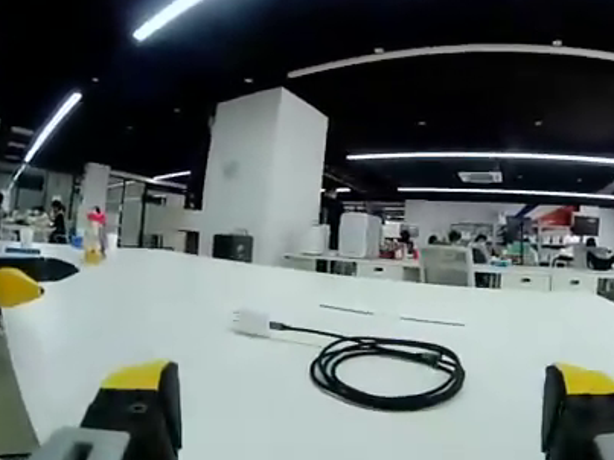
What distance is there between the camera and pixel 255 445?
7.02 inches

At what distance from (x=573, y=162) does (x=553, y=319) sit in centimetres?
543.2

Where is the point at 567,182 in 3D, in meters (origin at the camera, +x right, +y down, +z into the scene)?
(4.875, -0.939, 4.570)

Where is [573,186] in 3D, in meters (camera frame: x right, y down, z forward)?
(5.004, -0.853, 4.520)

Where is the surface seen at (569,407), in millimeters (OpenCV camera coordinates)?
(72, 52, 58)

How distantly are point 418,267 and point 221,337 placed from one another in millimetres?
2362

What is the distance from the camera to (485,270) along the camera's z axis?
2218mm

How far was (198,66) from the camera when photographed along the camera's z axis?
10.562ft

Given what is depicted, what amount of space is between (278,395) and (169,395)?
186mm

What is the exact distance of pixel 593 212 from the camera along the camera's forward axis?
447.3cm

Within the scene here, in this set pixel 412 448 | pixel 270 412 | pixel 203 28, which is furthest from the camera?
pixel 203 28

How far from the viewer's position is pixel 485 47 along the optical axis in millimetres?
2193

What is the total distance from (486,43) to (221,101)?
328.0cm

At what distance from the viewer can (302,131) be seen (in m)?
3.80

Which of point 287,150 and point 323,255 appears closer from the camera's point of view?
point 323,255

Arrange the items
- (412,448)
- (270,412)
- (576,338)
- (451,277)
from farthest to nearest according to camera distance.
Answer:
(451,277) → (576,338) → (270,412) → (412,448)

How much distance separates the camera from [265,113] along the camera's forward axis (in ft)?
11.49

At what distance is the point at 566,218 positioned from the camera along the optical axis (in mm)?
4635

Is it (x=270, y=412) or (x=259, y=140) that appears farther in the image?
(x=259, y=140)

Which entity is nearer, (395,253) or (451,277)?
(451,277)

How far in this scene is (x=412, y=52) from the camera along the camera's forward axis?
8.316 ft

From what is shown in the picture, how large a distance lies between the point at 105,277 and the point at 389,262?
90.14 inches

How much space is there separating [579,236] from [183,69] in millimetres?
6449
